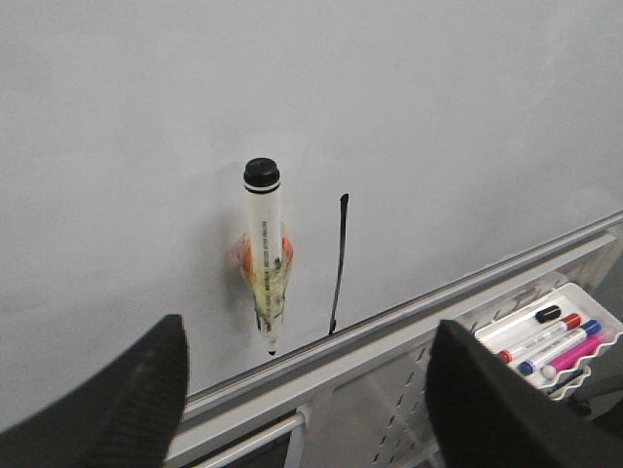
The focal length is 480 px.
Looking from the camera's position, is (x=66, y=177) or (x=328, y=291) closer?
(x=66, y=177)

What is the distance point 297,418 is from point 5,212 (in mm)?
304

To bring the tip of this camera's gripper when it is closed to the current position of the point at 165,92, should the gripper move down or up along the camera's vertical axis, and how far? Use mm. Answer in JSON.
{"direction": "up", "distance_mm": 75}

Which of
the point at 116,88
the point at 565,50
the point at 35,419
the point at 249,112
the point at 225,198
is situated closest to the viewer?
the point at 35,419

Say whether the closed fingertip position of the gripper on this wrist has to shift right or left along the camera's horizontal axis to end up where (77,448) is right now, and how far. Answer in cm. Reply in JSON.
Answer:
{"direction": "left", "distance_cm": 3.0}

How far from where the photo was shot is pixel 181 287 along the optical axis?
229 millimetres

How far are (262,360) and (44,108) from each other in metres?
0.210

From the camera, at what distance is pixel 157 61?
0.159 m

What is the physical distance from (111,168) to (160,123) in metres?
0.024

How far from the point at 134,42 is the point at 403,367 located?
0.409 meters

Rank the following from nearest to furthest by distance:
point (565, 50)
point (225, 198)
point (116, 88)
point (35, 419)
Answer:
point (35, 419) < point (116, 88) < point (225, 198) < point (565, 50)

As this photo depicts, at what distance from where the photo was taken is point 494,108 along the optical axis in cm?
28.2

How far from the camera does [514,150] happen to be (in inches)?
12.83

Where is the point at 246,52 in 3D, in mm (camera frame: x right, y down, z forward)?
(-24, -58, 174)

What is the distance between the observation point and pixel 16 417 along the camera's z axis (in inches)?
8.68

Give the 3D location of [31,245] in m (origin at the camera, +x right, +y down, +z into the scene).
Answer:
(-0.101, 0.011, 0.174)

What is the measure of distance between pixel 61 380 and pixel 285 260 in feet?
0.381

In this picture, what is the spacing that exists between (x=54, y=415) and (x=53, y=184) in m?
0.114

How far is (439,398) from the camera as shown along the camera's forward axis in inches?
4.14

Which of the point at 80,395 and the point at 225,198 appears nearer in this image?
the point at 80,395

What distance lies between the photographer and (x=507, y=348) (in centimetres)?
55.5

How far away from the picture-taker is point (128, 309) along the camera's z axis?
219 millimetres

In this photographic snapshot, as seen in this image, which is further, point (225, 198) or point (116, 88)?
point (225, 198)

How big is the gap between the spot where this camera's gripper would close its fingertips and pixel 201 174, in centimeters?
10.3

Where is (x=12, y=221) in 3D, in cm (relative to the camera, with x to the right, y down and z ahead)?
(-10.2, 0.2, 16.5)

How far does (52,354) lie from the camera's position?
211 mm

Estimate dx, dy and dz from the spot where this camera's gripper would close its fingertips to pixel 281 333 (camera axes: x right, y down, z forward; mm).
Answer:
(-19, 42, 187)
